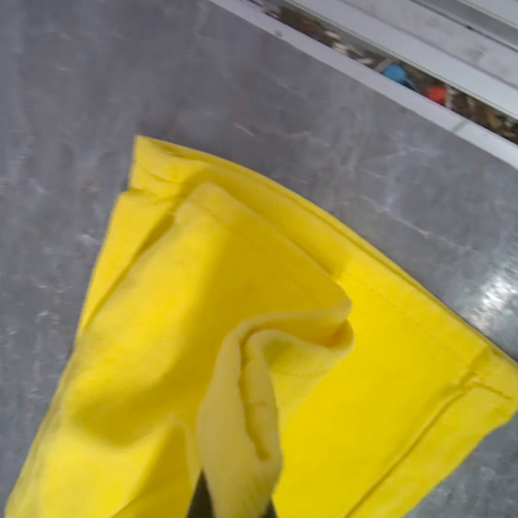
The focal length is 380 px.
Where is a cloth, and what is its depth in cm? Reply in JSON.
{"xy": [369, 378], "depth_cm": 18.6}
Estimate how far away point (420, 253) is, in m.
0.172
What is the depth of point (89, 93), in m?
0.204
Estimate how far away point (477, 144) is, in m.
0.161
